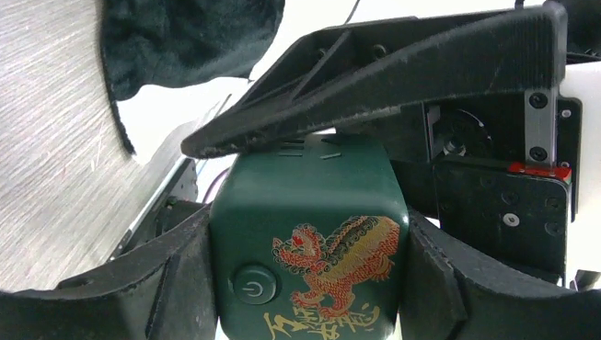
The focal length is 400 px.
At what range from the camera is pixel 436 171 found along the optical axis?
0.164 m

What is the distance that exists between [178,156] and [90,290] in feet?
1.535

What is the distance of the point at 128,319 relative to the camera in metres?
0.069

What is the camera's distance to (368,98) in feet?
0.414

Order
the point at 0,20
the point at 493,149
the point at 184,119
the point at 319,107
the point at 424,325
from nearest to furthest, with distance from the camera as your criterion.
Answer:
1. the point at 424,325
2. the point at 319,107
3. the point at 493,149
4. the point at 0,20
5. the point at 184,119

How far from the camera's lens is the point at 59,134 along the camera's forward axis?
0.290 meters

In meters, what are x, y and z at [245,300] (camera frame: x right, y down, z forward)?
(-0.016, 0.037, 0.115)

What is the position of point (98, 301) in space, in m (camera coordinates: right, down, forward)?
(-0.029, 0.019, 0.059)

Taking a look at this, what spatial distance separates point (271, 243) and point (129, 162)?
0.329 meters

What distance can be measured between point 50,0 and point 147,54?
86 mm

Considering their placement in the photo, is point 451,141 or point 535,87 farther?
point 451,141

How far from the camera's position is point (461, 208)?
0.163m

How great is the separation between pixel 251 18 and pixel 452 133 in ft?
0.822

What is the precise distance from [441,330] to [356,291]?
3.1cm

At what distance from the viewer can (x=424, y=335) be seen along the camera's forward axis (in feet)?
0.322

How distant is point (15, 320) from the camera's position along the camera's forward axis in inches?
1.86

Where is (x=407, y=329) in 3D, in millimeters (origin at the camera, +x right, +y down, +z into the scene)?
(31, 47, 116)

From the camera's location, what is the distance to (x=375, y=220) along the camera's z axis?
10.5cm

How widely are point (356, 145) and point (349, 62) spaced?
0.040 meters

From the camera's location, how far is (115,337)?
65 mm

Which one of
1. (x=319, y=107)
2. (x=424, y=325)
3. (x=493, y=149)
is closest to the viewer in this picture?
(x=424, y=325)

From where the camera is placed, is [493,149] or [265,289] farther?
[493,149]

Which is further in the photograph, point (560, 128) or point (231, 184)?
point (560, 128)
